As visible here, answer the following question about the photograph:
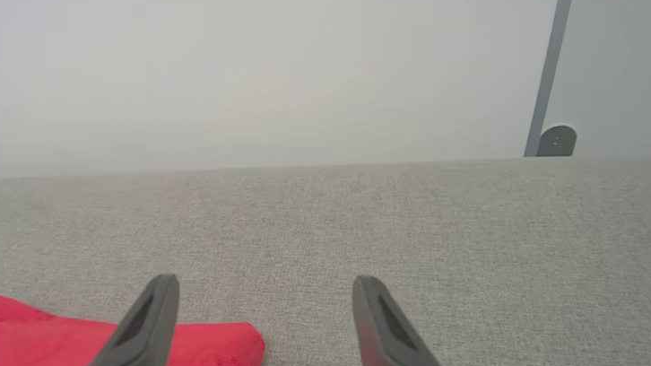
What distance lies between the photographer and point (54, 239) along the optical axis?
348 mm

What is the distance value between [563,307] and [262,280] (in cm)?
16.9

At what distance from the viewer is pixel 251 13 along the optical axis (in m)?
0.53

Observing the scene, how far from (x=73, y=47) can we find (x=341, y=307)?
520 mm

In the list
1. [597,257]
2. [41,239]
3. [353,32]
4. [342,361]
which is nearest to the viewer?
[342,361]

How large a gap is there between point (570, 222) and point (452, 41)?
28.3cm

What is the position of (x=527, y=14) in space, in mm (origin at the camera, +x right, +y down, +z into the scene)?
(203, -169, 512)

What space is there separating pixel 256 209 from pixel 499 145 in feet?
1.18

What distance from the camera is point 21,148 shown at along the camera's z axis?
0.65 metres

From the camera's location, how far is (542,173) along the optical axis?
0.37 m

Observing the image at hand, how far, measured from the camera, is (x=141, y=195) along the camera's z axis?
405 mm

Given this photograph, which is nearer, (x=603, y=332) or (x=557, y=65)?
(x=603, y=332)

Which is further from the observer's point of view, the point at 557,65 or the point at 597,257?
the point at 557,65

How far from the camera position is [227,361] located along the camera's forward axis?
0.630ft

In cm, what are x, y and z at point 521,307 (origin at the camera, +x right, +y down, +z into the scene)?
(10.5, 6.7, 24.8)

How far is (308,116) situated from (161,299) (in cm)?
50.8

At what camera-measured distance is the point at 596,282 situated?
26.3cm

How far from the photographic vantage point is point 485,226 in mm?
311

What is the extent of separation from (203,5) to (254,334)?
0.43 m

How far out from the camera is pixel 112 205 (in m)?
0.39

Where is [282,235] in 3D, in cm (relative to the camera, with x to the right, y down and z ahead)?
(-3.1, 3.7, 31.9)

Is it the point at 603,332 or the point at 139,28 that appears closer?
the point at 603,332

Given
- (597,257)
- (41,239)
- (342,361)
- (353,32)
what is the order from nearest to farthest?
1. (342,361)
2. (597,257)
3. (41,239)
4. (353,32)
